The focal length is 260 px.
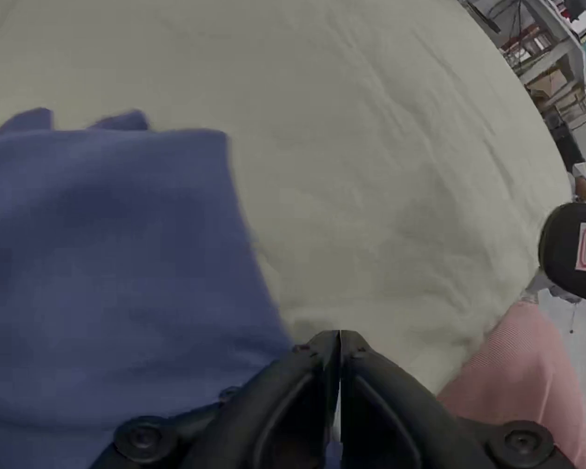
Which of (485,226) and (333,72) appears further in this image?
(485,226)

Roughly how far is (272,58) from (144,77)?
7.2 centimetres

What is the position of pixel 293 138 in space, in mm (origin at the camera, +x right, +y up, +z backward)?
(0, 47, -123)

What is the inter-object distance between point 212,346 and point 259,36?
0.167 meters

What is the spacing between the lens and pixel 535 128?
0.326m

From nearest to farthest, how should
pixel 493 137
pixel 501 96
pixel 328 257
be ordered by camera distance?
pixel 328 257 → pixel 493 137 → pixel 501 96

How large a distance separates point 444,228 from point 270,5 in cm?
19.8

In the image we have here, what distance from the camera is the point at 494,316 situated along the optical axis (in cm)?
14.9

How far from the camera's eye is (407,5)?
23.8cm

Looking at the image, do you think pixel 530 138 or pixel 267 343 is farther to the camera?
pixel 530 138

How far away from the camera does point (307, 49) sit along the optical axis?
0.469ft

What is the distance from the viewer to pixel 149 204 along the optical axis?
87 millimetres

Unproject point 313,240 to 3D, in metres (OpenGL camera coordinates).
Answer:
(0.009, -0.003, -0.114)

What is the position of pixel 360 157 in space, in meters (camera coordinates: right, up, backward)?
(0.036, 0.042, -0.135)

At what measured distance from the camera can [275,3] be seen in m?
0.145

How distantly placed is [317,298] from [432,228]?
86 mm

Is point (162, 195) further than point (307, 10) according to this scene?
No

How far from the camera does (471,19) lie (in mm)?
414

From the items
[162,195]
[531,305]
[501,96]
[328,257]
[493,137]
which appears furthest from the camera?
[501,96]

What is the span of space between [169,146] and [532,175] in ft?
1.291

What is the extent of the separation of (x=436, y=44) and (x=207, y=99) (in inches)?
11.52

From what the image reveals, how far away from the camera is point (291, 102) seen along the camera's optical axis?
12.8 centimetres

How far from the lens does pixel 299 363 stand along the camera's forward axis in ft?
0.257
